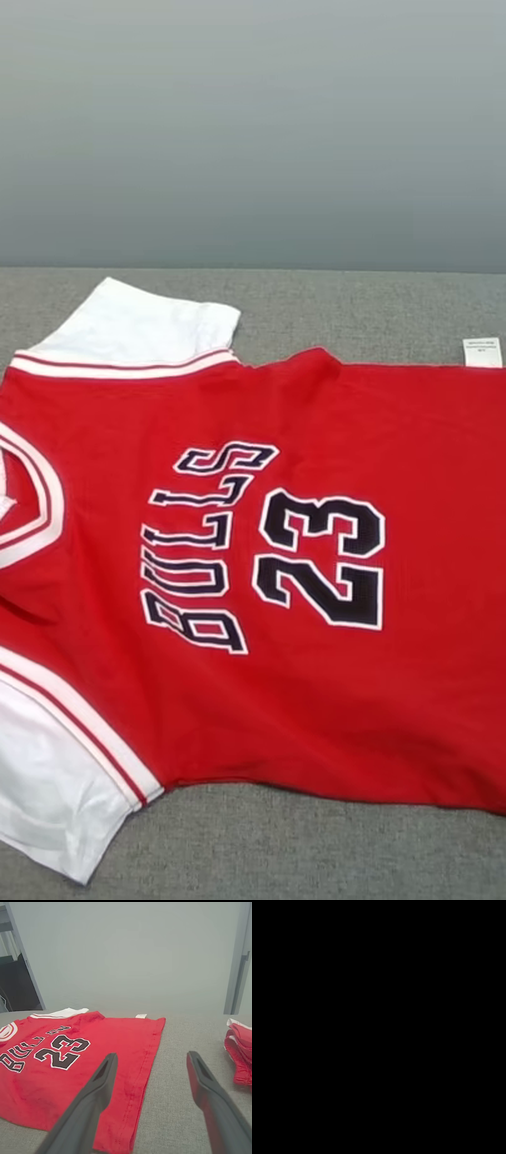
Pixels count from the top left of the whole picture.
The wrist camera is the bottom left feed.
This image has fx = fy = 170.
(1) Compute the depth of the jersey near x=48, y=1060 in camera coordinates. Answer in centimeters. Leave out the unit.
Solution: 33.3
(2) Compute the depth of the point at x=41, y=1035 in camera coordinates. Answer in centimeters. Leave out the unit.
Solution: 41.9
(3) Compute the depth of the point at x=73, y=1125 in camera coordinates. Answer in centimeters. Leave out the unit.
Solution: 6.3
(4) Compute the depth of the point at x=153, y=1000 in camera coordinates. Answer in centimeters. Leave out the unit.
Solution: 84.1
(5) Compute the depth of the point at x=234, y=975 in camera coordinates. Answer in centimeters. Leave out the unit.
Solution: 67.4
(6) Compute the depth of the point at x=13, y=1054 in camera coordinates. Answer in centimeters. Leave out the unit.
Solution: 35.2
